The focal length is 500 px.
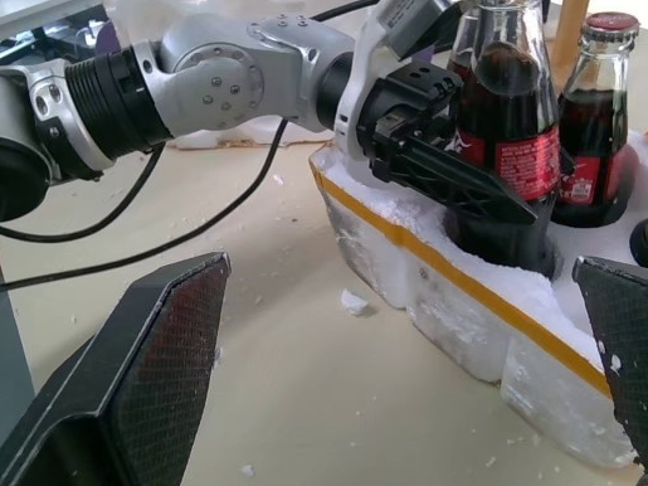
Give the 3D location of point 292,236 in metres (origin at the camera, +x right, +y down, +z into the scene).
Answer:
(-0.028, -0.006, 0.437)

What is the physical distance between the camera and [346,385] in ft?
1.085

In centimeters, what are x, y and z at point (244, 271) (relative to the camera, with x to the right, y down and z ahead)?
(-6.6, 2.3, 41.4)

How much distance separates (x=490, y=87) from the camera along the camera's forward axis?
0.226m

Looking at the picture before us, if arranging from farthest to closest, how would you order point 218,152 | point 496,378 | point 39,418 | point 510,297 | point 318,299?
point 218,152 → point 318,299 → point 496,378 → point 510,297 → point 39,418

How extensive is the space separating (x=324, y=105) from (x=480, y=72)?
0.089 m

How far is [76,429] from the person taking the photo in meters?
0.057

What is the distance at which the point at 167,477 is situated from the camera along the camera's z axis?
0.232 feet

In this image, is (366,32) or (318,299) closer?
(366,32)

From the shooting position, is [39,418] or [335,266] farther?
[335,266]

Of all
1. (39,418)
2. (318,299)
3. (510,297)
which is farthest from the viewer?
(318,299)

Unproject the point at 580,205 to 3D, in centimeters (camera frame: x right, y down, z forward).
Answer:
(15.8, -2.3, 30.2)

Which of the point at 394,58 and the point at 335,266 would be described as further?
the point at 335,266

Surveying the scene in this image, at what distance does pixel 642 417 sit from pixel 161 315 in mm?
77

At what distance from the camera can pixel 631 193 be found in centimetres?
30.5

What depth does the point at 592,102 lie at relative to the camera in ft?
0.870

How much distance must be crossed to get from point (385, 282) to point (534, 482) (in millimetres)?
147

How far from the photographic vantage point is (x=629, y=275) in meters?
0.084

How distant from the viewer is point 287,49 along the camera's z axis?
26.9cm

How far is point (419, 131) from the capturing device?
254 millimetres

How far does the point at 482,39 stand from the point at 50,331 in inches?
14.83

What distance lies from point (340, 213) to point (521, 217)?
4.90 inches

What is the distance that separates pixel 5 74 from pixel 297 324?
239 mm
